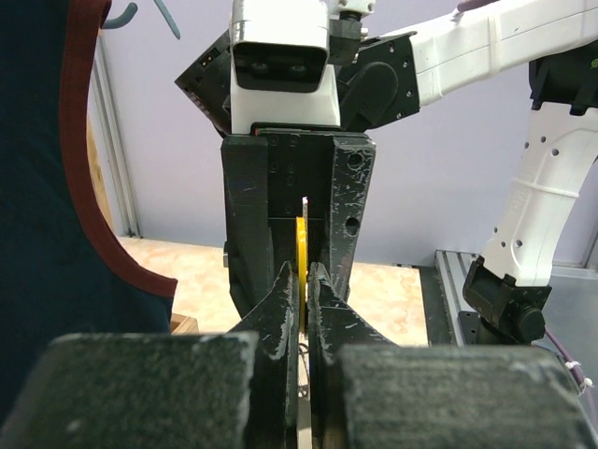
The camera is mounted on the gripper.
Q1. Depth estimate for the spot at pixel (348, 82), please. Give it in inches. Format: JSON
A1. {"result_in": 9.8}

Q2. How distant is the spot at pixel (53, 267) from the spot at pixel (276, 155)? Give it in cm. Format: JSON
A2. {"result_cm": 21.1}

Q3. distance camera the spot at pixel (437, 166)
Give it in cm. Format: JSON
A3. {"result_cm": 71.4}

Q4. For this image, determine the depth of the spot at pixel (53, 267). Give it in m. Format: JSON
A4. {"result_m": 0.277}

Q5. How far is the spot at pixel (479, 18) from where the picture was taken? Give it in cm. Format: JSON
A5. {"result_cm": 27.5}

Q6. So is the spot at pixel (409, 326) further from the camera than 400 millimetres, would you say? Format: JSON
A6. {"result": true}

